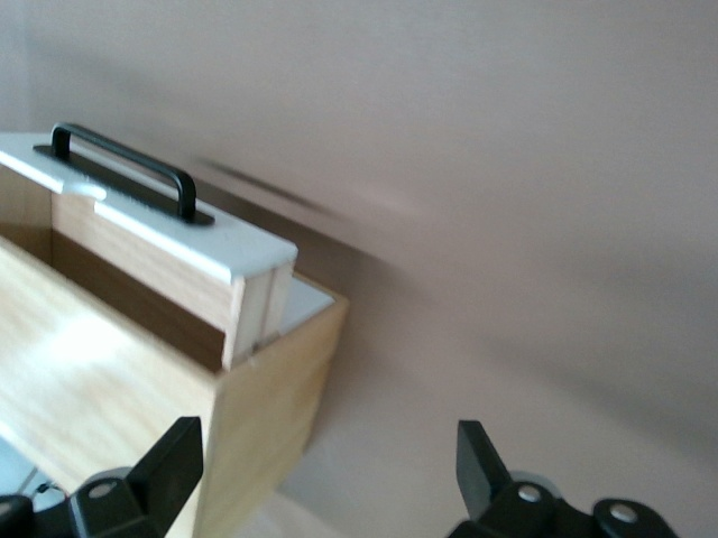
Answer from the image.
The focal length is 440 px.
Find the distance between the surface at column 668, row 472 and the surface at column 112, row 489. A rough figure will do. approximately 17 inches
I want to know how far the surface at column 174, row 439 is from the surface at column 278, row 344. A rough figure will do. approximately 9 inches
How far back from the lens is the surface at column 673, row 425? A rough figure will do. approximately 14 inches
Compute the norm of the vector from the surface at column 553, row 271 to the surface at column 688, row 363. A rough figure will do. approximately 5 inches
